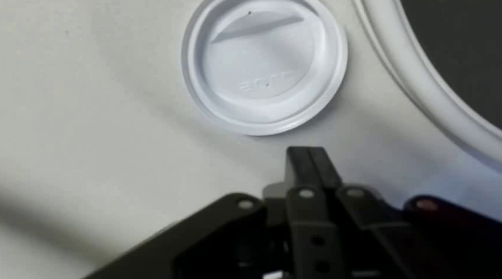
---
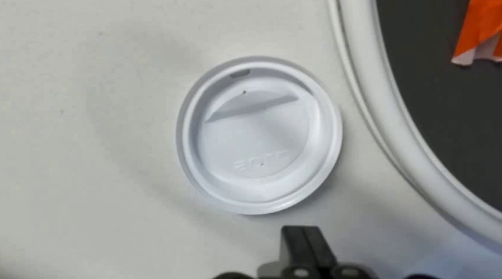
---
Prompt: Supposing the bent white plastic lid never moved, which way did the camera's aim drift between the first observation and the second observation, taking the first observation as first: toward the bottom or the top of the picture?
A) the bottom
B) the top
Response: B) the top

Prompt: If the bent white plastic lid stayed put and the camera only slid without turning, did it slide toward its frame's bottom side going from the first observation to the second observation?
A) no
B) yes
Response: A) no

